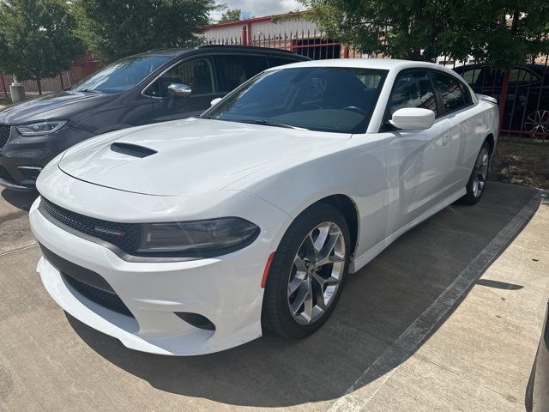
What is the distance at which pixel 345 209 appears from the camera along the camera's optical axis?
280 cm

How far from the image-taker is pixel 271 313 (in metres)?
2.31

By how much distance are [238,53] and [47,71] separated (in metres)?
12.9

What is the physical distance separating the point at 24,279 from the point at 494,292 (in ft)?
11.4

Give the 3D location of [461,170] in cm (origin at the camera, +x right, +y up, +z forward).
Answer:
(183, 35, 428)

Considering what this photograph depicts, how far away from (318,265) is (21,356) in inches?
69.3

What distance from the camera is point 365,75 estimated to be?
3367mm

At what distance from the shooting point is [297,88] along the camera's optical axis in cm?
351

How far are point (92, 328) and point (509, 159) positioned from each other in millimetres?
6591

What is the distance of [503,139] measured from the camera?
7.96 meters

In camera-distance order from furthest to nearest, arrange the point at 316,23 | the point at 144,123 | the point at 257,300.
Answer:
the point at 316,23
the point at 144,123
the point at 257,300

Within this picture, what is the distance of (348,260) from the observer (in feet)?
9.40

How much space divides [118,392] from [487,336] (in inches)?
83.7

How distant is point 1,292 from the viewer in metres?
3.12

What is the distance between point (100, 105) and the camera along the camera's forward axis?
485 centimetres

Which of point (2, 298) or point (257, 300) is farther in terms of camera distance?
point (2, 298)

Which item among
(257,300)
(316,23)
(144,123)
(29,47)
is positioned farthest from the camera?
(29,47)

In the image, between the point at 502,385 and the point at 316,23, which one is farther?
the point at 316,23

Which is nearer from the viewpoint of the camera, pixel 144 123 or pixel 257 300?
pixel 257 300

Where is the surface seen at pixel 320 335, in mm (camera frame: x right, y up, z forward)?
(278, -783, 2646)

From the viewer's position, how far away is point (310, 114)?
127 inches

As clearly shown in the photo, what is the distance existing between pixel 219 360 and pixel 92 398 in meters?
0.66

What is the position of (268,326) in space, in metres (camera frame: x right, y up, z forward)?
(-0.03, -0.66, 2.40)
